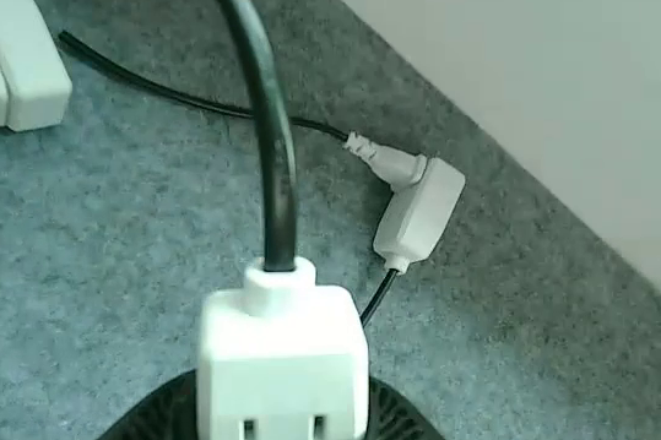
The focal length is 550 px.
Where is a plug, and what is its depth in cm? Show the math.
Pixel: (420, 210)
Edges: (390, 269), (444, 160)
Span in pixels = √((444 - 390)² + (269 - 160)²) = 122 px
Actual span ≈ 5.7 cm
Depth = focal length × actual span / span in pixels = 550 × 5.7 / 122 = 25.7 cm
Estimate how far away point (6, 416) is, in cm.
20.2
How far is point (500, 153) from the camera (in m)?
0.313
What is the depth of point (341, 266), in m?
0.265
